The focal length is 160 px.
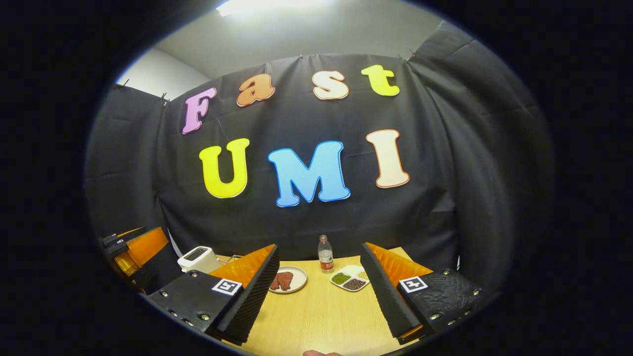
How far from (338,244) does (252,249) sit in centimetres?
46.7

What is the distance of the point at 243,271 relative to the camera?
0.088 m

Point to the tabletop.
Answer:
(321, 321)

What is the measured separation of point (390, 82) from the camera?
632mm

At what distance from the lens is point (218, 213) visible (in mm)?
730

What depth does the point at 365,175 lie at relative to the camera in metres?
0.684

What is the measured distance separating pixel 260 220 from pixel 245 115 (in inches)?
23.97

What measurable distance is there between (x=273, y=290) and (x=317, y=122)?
0.856 meters

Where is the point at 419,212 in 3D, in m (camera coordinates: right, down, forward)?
(0.503, 0.171, 0.657)

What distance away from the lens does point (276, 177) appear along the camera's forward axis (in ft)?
2.330

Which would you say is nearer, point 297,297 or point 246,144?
point 297,297

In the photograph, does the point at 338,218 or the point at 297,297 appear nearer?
the point at 297,297

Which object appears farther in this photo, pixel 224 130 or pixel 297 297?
pixel 224 130

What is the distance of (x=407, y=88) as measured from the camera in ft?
2.025

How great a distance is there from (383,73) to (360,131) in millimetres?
459

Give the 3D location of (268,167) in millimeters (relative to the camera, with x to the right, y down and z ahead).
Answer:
(-226, -76, 708)

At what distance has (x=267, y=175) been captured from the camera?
0.711 meters

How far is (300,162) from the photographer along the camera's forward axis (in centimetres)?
69.4
